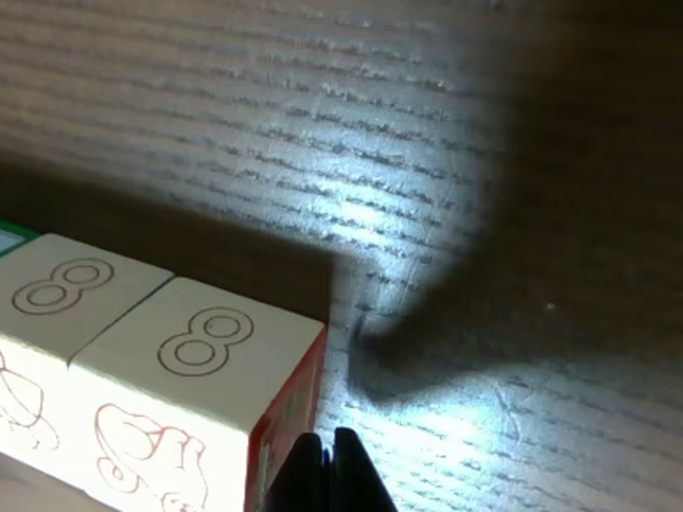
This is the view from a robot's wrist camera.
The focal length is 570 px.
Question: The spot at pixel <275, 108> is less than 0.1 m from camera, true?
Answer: yep

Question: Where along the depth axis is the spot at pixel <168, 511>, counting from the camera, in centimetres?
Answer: 8.7 cm

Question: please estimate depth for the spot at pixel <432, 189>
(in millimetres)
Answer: 82 mm

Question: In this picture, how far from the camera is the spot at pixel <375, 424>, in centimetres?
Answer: 10.4 cm

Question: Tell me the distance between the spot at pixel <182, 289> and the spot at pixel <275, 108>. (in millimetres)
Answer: 37 mm

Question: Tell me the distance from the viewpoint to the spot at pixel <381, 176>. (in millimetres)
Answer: 84 mm

